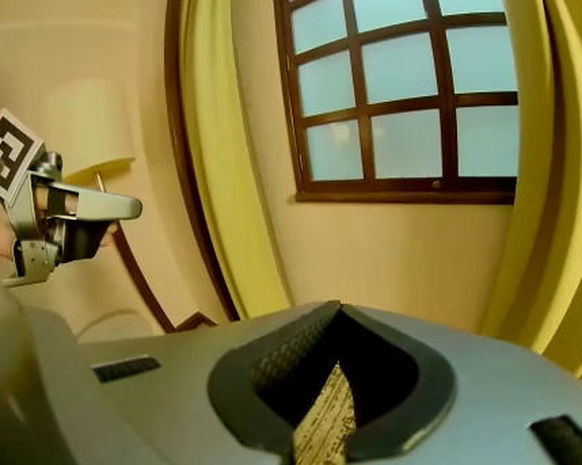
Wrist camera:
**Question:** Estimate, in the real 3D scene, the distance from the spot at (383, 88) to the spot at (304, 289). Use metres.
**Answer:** 0.997

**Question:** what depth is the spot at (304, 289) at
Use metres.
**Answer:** 1.112

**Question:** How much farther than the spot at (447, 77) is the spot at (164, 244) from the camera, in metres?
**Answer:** 0.970

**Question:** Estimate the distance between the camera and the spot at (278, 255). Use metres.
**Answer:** 1.117

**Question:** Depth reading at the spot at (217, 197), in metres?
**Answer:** 0.739

